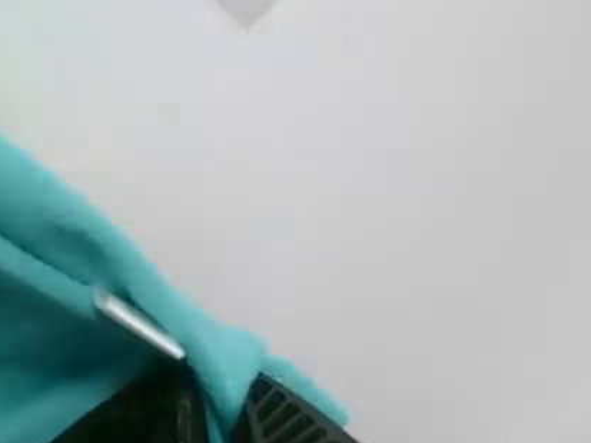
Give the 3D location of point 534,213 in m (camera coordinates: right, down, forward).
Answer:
(0.186, -0.006, 0.516)

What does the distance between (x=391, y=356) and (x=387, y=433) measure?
0.240ft

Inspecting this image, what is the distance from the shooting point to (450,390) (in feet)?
1.810

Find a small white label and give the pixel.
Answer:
(139, 325)

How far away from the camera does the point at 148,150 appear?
0.516m

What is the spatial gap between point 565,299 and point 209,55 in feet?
1.120

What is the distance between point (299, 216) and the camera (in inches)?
20.80

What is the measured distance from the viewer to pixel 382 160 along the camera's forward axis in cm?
51.7

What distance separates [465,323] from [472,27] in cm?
23.2

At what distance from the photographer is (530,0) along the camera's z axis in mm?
493

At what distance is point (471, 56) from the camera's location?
0.501 meters

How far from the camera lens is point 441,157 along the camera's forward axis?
20.22 inches

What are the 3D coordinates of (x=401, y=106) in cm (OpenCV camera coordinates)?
(8.1, -8.8, 50.9)

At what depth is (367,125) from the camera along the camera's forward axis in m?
0.512

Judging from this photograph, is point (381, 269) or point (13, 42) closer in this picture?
point (13, 42)

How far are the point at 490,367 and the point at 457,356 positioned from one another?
2.9 cm
